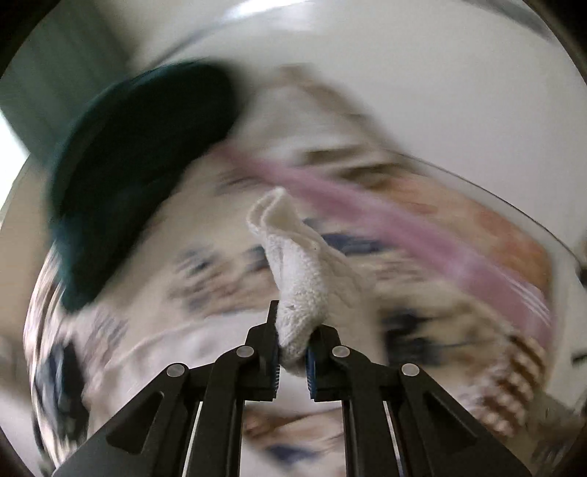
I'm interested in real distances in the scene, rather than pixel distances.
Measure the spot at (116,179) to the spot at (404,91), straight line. 56 centimetres
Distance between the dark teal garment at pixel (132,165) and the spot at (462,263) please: 59 centimetres
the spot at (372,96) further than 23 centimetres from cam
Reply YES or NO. YES
